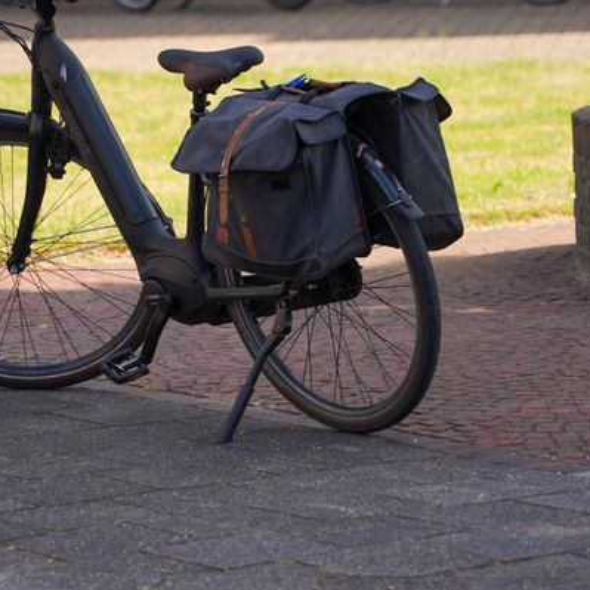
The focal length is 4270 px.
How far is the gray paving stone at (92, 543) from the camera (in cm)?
848.4
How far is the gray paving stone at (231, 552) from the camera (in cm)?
834.4
